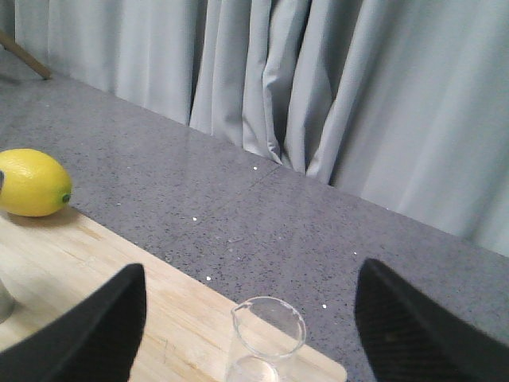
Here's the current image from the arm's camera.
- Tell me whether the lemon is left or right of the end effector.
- Left.
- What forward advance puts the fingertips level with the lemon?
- 24.6 centimeters.
